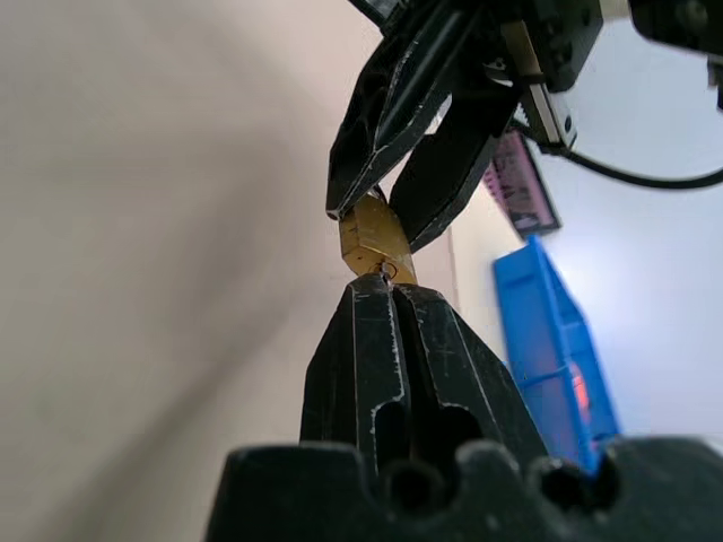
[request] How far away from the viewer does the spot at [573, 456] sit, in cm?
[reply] 36.3
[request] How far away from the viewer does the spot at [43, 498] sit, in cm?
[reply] 9.9
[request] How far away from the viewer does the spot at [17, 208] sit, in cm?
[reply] 11.4
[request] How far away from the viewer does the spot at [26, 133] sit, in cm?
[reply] 12.3
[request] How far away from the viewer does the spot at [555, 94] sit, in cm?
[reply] 14.2
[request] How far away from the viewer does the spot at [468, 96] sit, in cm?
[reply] 14.8
